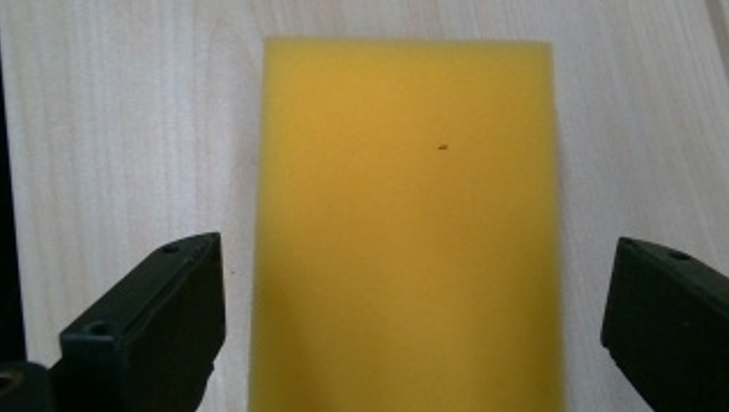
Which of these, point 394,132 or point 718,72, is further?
point 718,72

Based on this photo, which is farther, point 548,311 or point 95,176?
point 95,176

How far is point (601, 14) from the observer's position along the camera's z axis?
159 millimetres

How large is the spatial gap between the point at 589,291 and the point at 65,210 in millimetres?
157

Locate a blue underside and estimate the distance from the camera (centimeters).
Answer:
(408, 281), 11.2 centimeters

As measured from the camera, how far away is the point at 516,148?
0.116 m

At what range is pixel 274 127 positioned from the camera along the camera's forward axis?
4.62 inches

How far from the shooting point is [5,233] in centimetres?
25.0

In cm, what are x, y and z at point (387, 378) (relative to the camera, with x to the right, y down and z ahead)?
(0.5, 3.8, 10.9)

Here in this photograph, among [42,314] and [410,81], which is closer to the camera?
[410,81]

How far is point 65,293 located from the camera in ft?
0.474

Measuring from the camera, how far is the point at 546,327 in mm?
111

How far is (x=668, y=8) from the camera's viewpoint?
16.0cm

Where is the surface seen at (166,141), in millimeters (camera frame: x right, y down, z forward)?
(-60, -20, 152)

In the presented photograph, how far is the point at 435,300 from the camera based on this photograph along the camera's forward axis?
0.364ft

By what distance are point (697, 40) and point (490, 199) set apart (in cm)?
10.1

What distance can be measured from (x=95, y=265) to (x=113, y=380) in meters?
0.097
